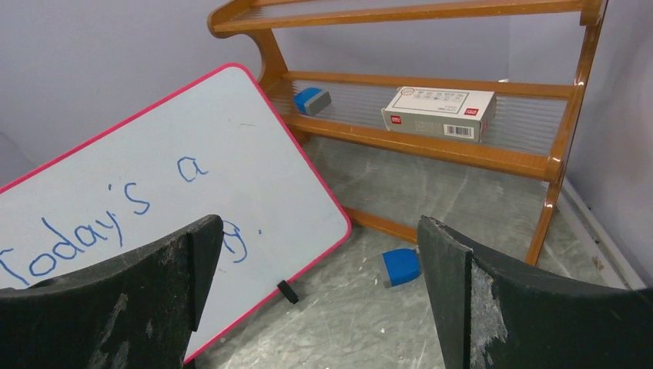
Horizontal move in the image needed to bring the blue eraser @ (402, 269) to the whiteboard @ (202, 157): left.
Which way the whiteboard @ (202, 157) moves to reach the blue-and-grey eraser @ (311, 100), left or right in the image: right.
the on-screen vertical direction for getting the blue-and-grey eraser @ (311, 100) to the blue eraser @ (402, 269) is down
